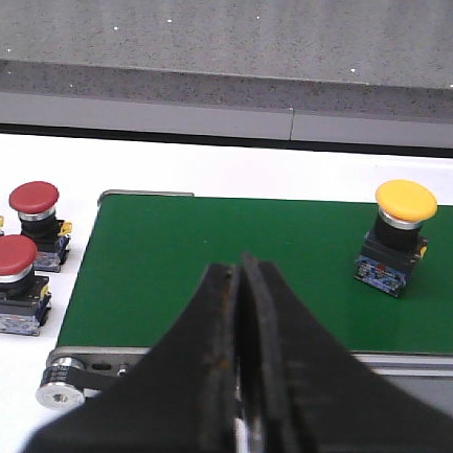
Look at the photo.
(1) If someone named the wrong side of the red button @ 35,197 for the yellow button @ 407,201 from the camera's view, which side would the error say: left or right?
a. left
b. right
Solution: a
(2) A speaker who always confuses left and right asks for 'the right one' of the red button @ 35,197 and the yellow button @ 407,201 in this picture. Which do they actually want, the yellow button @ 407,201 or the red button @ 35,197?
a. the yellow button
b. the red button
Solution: b
